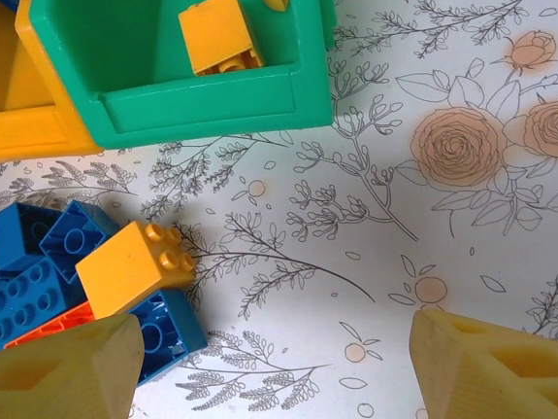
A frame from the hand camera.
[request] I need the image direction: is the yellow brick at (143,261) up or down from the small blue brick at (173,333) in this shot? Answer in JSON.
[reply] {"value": "up"}
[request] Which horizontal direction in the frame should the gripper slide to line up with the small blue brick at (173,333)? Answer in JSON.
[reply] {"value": "left"}
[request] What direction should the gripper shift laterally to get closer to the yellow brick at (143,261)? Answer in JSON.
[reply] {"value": "left"}
